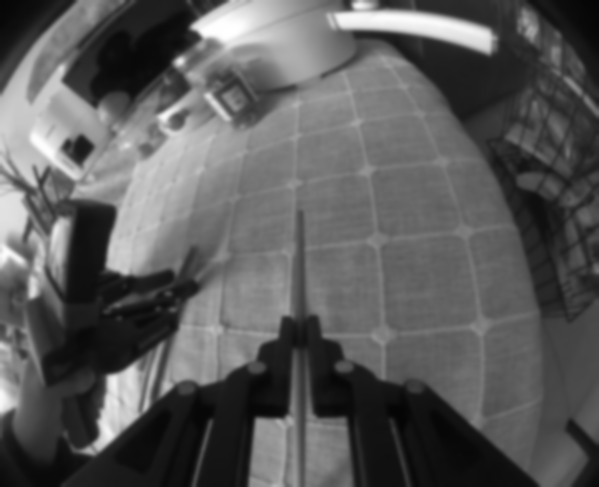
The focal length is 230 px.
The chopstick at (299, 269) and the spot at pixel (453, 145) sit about one hundred eighty-eight millimetres from each other.
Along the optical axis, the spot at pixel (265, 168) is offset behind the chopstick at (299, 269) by one hundred six millimetres.
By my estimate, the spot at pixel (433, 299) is one hundred forty millimetres from the camera.
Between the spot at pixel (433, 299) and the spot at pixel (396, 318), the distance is thirty millimetres.
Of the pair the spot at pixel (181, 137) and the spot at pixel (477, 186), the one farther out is the spot at pixel (181, 137).
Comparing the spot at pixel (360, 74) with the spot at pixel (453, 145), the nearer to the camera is the spot at pixel (453, 145).
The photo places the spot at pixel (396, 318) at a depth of one hundred forty-six millimetres.
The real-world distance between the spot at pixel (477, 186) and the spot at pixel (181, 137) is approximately four hundred seventy-four millimetres.
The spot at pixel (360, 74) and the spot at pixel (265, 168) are two hundred three millimetres apart.
